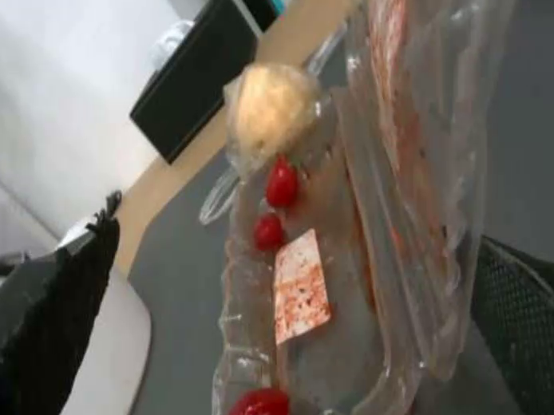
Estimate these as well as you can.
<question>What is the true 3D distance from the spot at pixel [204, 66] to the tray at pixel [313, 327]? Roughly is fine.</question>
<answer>19 inches</answer>
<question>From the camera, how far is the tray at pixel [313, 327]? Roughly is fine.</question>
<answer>8 inches</answer>
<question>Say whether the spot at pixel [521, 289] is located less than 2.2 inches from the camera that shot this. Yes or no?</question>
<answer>No</answer>
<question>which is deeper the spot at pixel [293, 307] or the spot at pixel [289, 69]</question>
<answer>The spot at pixel [289, 69]</answer>
